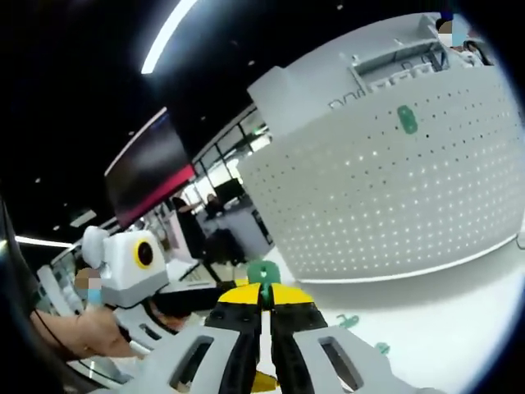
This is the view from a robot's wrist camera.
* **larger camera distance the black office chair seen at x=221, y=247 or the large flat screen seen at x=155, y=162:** The black office chair.
